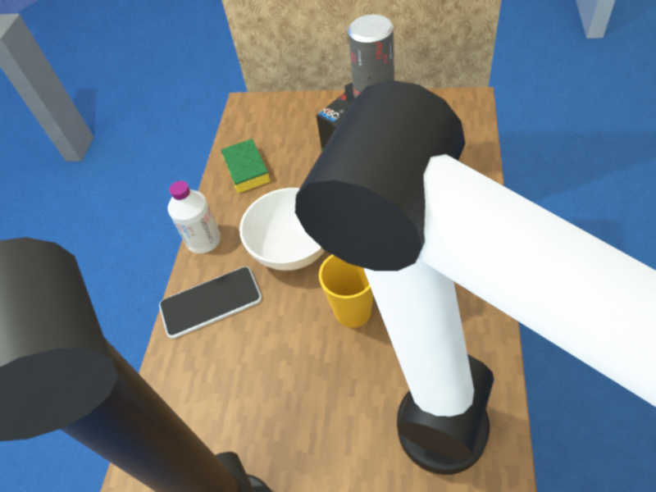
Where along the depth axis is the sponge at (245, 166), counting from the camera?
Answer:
103.9 cm.
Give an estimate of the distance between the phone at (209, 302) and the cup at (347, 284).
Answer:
22.9 cm.
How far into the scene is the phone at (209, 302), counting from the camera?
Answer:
89.2 cm.
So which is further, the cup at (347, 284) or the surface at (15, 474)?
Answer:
The surface at (15, 474).
